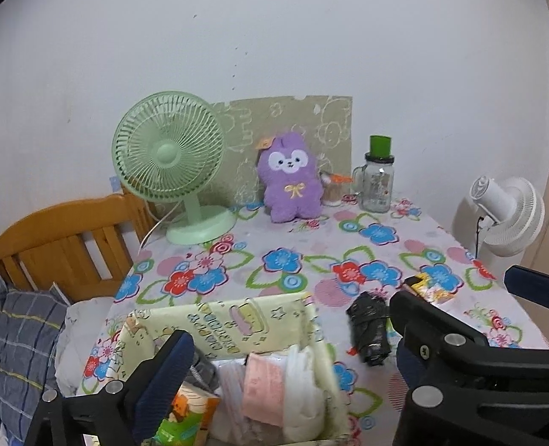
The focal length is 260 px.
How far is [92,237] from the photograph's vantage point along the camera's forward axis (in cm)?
68.8

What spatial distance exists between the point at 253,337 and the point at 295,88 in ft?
1.915

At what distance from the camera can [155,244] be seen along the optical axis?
572 mm

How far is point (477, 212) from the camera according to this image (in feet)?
2.632

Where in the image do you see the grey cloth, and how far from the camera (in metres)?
(205,367), 0.229 metres

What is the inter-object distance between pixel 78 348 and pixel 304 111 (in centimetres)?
76.2

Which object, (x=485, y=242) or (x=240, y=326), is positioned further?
(x=485, y=242)

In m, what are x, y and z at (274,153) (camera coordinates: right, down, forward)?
(0.000, -0.165, 0.606)

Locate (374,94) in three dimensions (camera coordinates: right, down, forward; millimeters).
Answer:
(260, -361, 616)

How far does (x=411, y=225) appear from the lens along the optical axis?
545mm

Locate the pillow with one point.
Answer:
(11, 346)

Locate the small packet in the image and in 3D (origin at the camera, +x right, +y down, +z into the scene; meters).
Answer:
(433, 290), at (0.230, 0.092, 0.318)

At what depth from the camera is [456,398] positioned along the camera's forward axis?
3.9 centimetres

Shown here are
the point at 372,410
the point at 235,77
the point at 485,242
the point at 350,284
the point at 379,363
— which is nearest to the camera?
the point at 372,410

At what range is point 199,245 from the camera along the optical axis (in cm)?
54.5

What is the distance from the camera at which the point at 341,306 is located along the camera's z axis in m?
0.351

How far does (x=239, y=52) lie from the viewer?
1.790 feet

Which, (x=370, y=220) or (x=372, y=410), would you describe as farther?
(x=370, y=220)

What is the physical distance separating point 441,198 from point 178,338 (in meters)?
0.918

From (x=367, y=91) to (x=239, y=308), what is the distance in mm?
640
